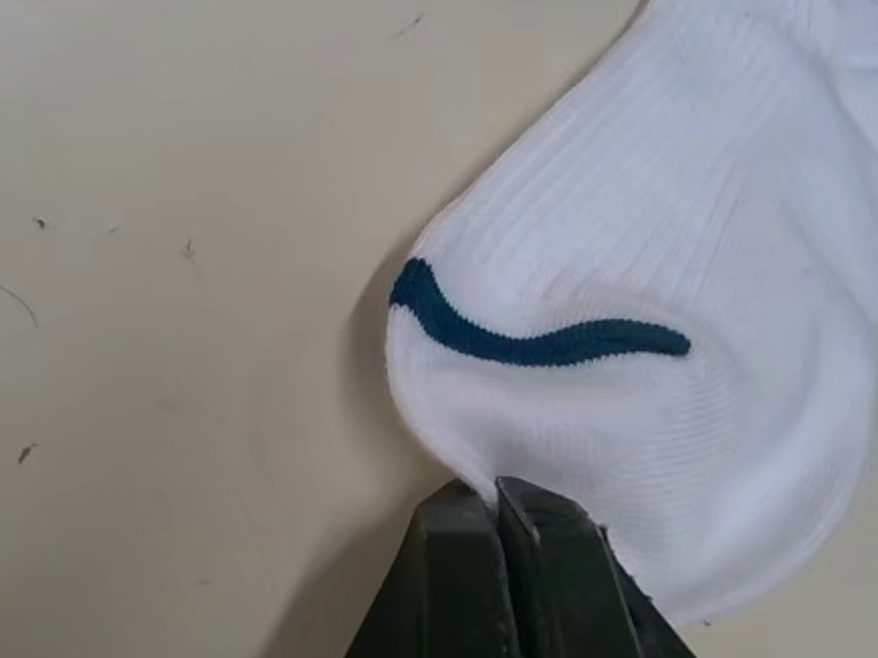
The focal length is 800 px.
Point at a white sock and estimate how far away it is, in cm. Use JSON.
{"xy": [630, 330], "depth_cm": 11.2}
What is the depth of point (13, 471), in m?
0.087
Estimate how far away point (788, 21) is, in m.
0.178
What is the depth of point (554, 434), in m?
0.100
